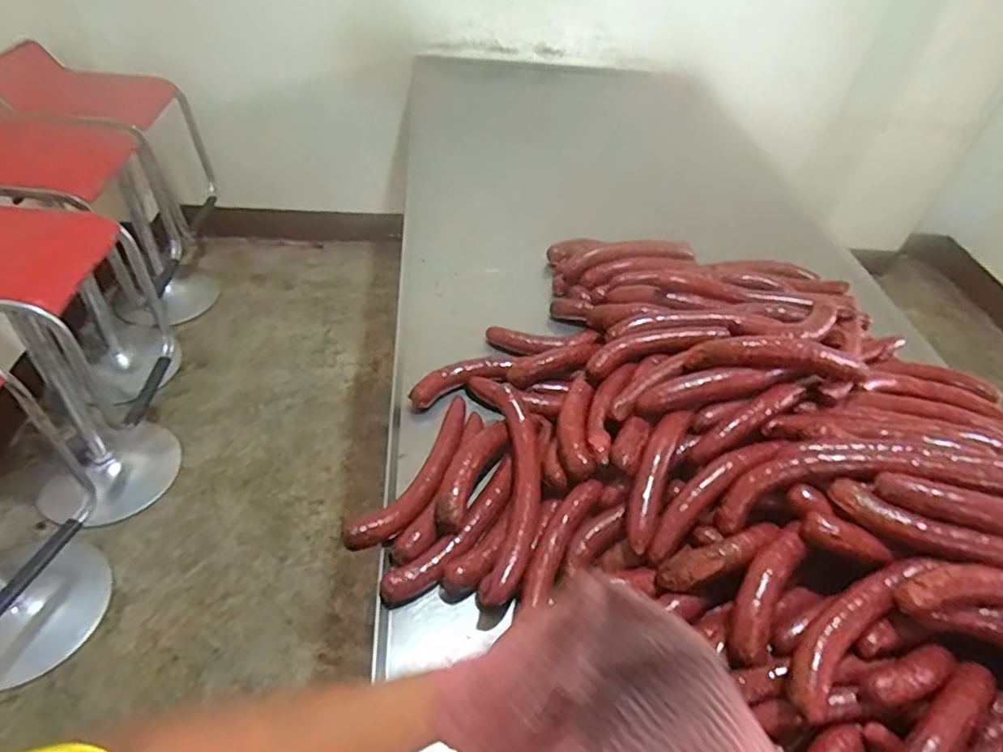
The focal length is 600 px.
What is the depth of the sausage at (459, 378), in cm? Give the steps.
Endpoints: (409, 400), (510, 360)
Real size ≈ 18.5 cm
Apparent size = sqrt((510 - 409)^2 + (400 - 360)^2) = 109 px
Depth = focal length * real size / apparent size = 600 * 18.5 / 109 = 101.8 cm
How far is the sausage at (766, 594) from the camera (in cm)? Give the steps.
Endpoints: (792, 522), (740, 662)
Real size ≈ 17.2 cm
Apparent size = sqrt((792 - 740)^2 + (662 - 522)^2) = 149 px
Depth = focal length * real size / apparent size = 600 * 17.2 / 149 = 69.3 cm
